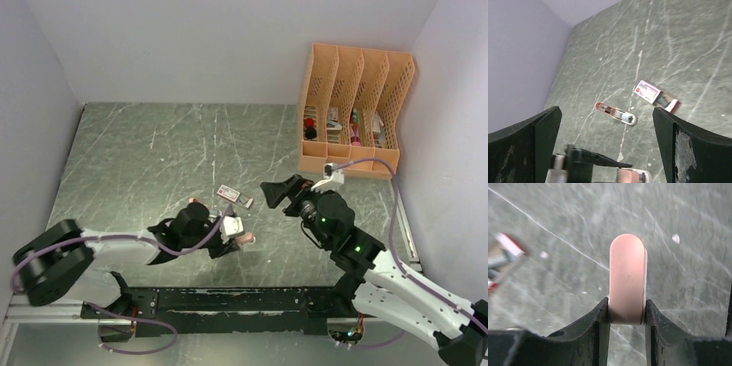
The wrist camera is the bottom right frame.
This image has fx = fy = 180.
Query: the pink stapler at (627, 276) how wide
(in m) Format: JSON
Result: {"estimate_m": 0.023}
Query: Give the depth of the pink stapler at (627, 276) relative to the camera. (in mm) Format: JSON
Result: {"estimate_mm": 112}
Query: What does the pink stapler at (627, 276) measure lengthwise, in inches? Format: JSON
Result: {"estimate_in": 2.3}
